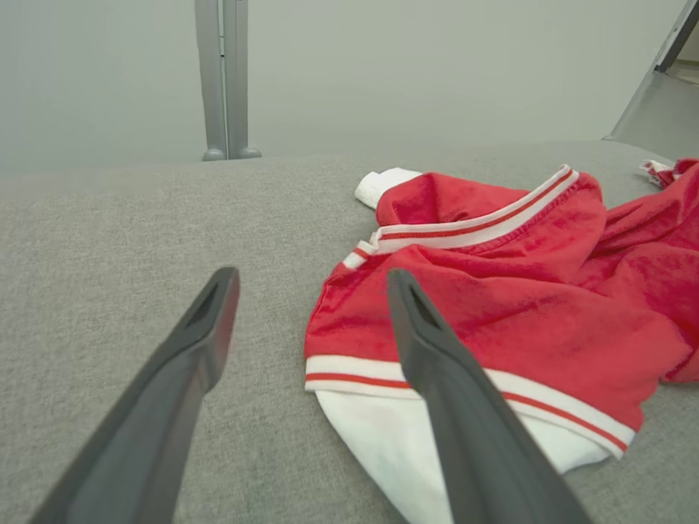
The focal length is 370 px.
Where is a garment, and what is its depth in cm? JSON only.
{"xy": [602, 302], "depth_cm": 18.8}
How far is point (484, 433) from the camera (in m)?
0.061
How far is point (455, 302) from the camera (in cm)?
18.6
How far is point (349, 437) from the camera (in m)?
0.155
